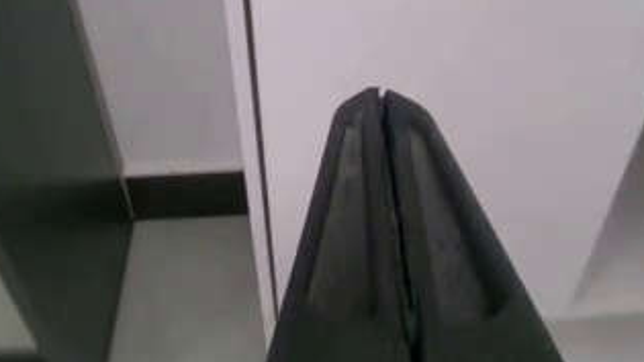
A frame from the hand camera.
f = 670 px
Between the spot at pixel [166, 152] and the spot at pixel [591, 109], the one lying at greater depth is the spot at pixel [166, 152].
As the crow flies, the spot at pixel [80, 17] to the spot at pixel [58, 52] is 3.3 inches.
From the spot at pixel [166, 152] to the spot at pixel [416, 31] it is 20.4 inches.
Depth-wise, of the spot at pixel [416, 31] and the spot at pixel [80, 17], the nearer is the spot at pixel [416, 31].
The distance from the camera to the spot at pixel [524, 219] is 20.3 inches.
